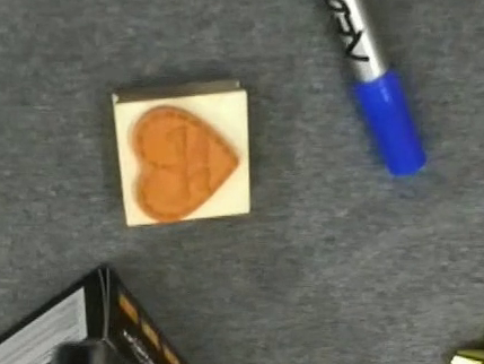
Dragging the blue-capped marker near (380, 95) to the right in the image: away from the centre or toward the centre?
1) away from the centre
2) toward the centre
1

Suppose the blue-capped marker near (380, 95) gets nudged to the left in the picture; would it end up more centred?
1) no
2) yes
2

